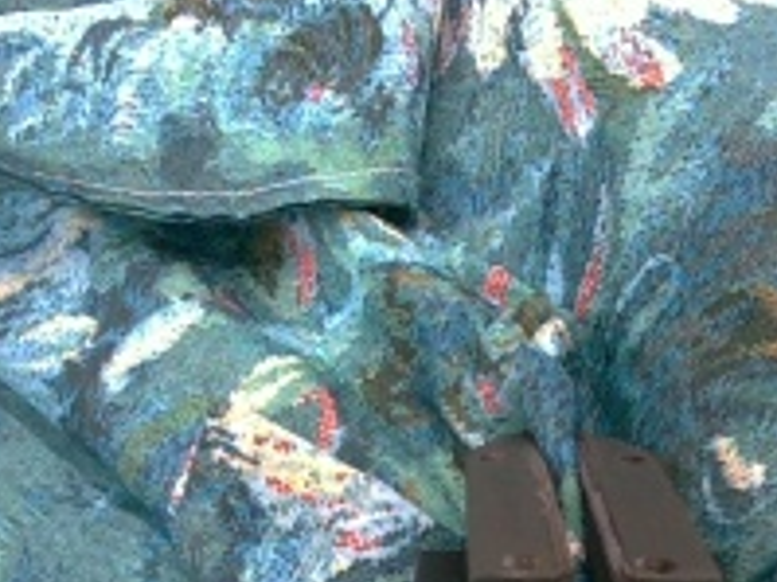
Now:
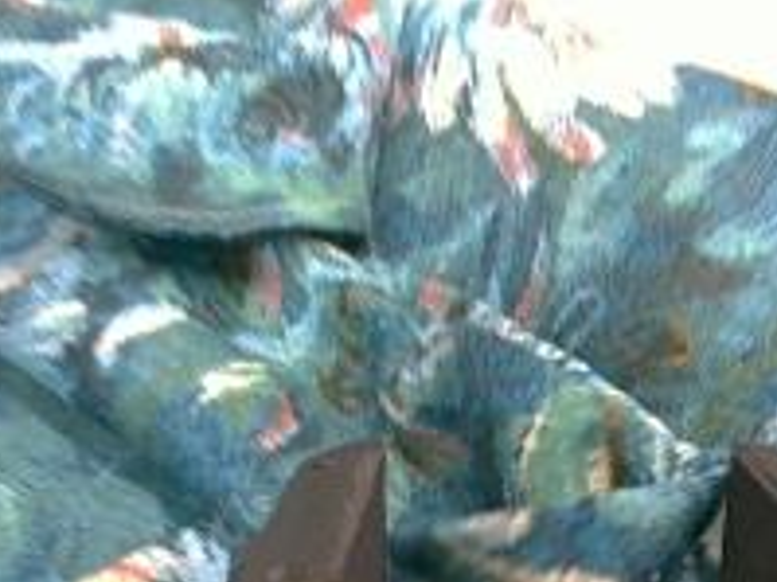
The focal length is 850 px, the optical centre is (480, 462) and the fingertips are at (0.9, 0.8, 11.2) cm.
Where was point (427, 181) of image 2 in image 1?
[478, 137]
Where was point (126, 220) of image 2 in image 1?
[122, 206]
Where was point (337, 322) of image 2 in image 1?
[384, 312]
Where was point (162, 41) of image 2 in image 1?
out of view
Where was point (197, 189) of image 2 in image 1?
[209, 164]
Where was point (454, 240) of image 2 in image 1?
[511, 206]
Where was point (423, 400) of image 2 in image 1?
[497, 415]
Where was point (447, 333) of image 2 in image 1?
[523, 341]
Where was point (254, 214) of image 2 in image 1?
[275, 189]
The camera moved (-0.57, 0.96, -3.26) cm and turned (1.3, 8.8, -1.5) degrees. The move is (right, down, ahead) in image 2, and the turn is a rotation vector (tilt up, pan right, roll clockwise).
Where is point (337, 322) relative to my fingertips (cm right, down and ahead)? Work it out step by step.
Same point in image 1: (384, 312)
Lens distortion: small
Corrected for the turn = (384, 312) rotated by (-1.3, -8.8, 1.5) degrees = (253, 323)
Disparity in x = 253 - 337 = -84 px
Pixels from centre = 253 - 480 = -227 px
Depth = (focal length · move right - pixels from centre · move ahead) / disparity = (850 · (-0.57) - (-227) · (-3.26)) / (-84) = (-484.5 - 740.02) / (-84) = -1224.52 / (-84) = 14.6 cm
Right of the camera = (x - centre x) · depth / focal length = (337 - 480) · 14.6 / 850 = -2.5 cm
Down from the camera = (y - centre y) · depth / focal length = (322 - 462) · 14.6 / 850 = -2.4 cm
Offset = (right, down, depth) - fingertips = (-2.5, -2.4, 14.6) - (0.9, 0.8, 11.2) = (-3.4, -3.2, 3.4) cm
Between the fingers? no
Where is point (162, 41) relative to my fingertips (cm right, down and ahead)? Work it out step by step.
Same point in image 1: out of view, so can't triangulate
Depth by eye ≈ 17.5 cm
Right of the camera = (x - centre x) · depth / focal length = (162 - 480) · 17.5 / 850 = -6.5 cm
Down from the camera = (y - centre y) · depth / focal length = (41 - 462) · 17.5 / 850 = -8.7 cm
Offset = (right, down, depth) - fingertips = (-6.5, -8.7, 17.5) - (0.9, 0.8, 11.2) = (-7.4, -9.5, 6.3) cm
Between the fingers? no
